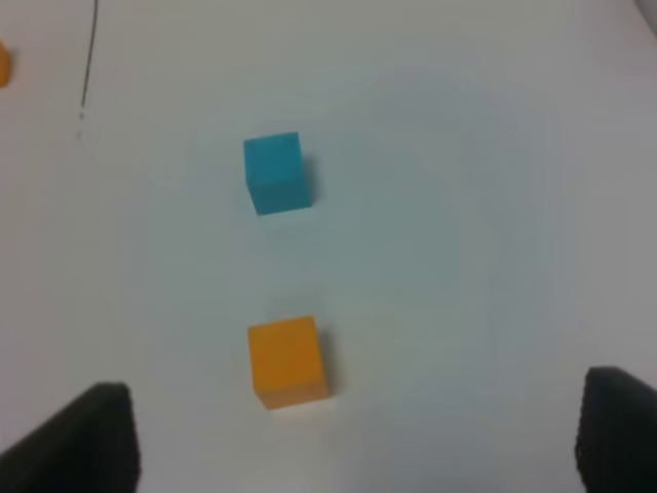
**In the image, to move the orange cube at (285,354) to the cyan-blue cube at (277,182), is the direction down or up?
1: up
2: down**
1

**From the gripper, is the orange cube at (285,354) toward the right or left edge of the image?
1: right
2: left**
2

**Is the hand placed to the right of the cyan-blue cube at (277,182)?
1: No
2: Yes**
2

